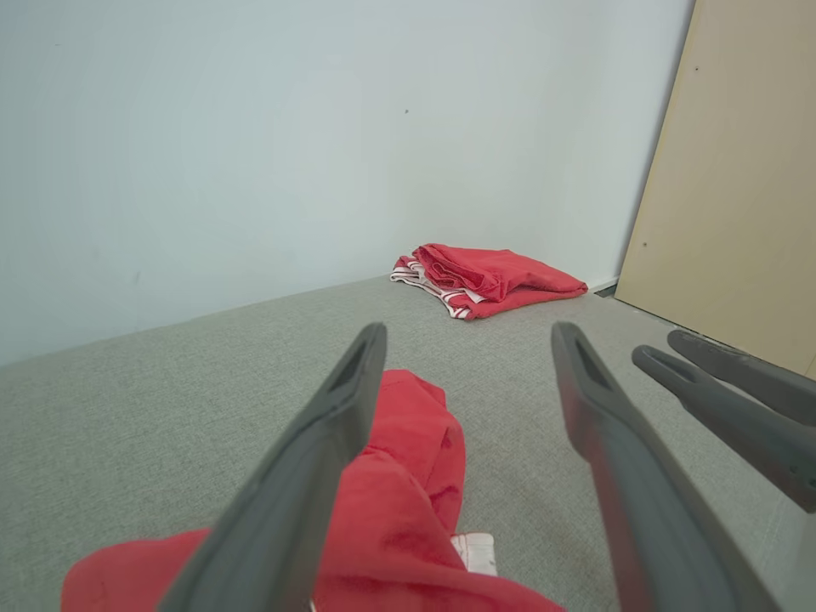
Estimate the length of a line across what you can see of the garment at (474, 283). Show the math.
Physical span ≈ 25.6 cm
Endpoints: (390, 276), (583, 293)
Span in pixels = √((583 - 390)² + (293 - 276)²) = 194 px
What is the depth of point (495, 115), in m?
0.772
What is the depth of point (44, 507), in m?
0.192
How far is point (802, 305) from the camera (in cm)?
98.2
